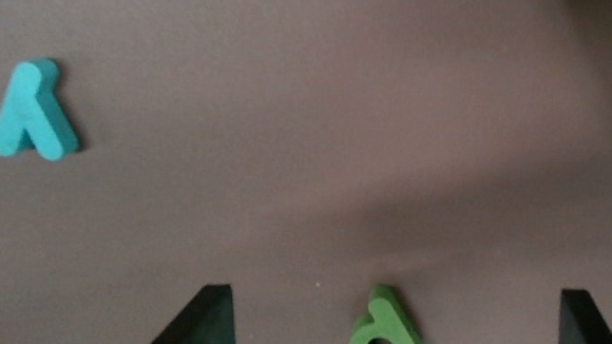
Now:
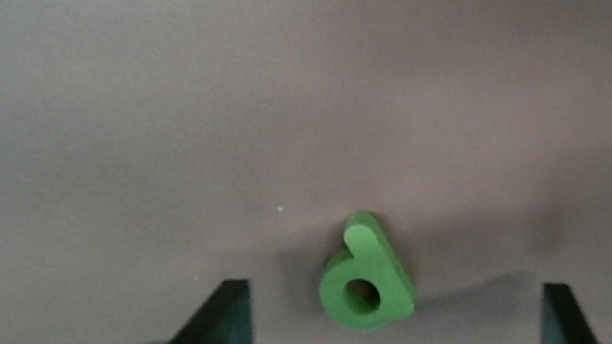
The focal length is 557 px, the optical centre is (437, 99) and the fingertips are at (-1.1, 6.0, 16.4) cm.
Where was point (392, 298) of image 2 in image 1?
out of view
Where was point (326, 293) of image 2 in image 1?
out of view
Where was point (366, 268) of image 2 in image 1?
[384, 329]
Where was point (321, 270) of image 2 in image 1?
[350, 330]
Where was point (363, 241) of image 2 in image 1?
[382, 309]
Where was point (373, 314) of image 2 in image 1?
out of view
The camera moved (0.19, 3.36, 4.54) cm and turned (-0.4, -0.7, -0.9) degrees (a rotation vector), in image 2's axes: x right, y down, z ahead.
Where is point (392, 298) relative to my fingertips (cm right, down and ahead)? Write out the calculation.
Match in image 1: out of view, so can't triangulate
Estimated depth ≈ 15.6 cm
Right of the camera = (x - centre x) * depth / focal length = (392 - 437) * 15.6 / 557 = -1.3 cm
Down from the camera = (y - centre y) * depth / focal length = (298 - 99) * 15.6 / 557 = 5.6 cm
Offset = (right, down, depth) - fingertips = (-1.3, 5.6, 15.6) - (-1.1, 6.0, 16.4) = (-0.2, -0.4, -0.8) cm
Would closing now pinch that exact spot? yes
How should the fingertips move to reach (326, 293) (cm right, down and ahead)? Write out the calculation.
Match in image 1: out of view, so can't triangulate
Estimated depth ≈ 15.6 cm
Right of the camera = (x - centre x) * depth / focal length = (326 - 437) * 15.6 / 557 = -3.1 cm
Down from the camera = (y - centre y) * depth / focal length = (293 - 99) * 15.6 / 557 = 5.4 cm
Offset = (right, down, depth) - fingertips = (-3.1, 5.4, 15.6) - (-1.1, 6.0, 16.4) = (-2.0, -0.6, -0.8) cm
Would closing now pinch that exact spot? maybe
